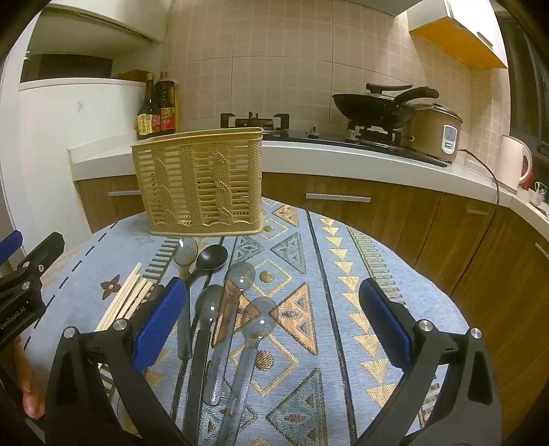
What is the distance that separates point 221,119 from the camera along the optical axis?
0.626 m

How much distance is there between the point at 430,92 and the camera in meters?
0.293

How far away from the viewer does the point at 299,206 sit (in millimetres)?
432

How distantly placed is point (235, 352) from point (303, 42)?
106.5 cm

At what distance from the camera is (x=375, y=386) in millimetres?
115

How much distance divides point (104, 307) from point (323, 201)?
0.415 m

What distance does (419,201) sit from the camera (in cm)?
42.0

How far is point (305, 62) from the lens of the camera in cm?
72.6

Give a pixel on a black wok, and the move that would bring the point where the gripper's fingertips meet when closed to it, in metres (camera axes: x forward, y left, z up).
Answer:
(374, 106), offset (0.377, -0.301, 0.383)

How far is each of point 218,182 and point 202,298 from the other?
0.143 meters

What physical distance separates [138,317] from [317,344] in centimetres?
14.6

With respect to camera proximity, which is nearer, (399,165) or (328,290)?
(328,290)

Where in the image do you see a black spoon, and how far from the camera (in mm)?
(212, 257), 238 mm

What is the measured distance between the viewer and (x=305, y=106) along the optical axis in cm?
82.7

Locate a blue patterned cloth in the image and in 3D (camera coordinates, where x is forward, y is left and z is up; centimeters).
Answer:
(343, 274), at (23.3, -8.3, -6.0)

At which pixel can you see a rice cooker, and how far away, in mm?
[435, 131], 618 mm

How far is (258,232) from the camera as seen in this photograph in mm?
304

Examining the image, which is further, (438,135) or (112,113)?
(438,135)

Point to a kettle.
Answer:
(514, 160)

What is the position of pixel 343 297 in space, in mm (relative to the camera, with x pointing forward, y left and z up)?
(203, -74, -78)

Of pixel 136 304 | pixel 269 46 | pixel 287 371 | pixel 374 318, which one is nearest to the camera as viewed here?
pixel 374 318

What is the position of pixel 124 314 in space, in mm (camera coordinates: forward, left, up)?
(164, 154, -94)
